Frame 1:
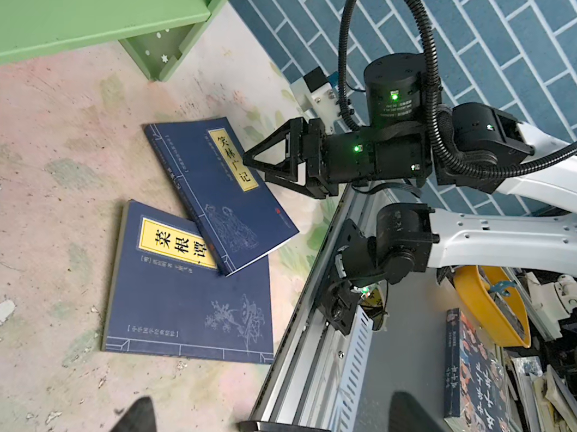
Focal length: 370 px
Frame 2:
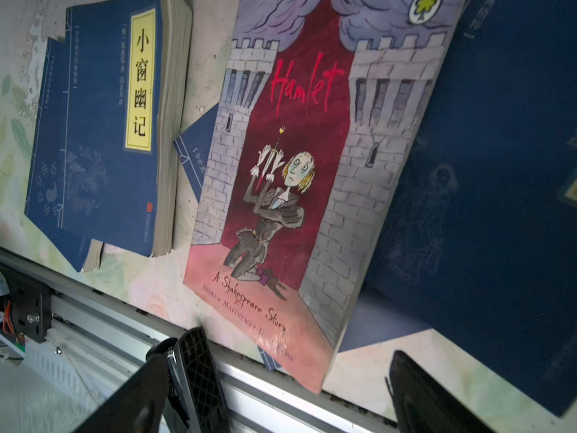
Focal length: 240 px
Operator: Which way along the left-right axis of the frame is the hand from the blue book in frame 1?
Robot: Right
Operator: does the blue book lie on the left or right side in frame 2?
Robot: Right
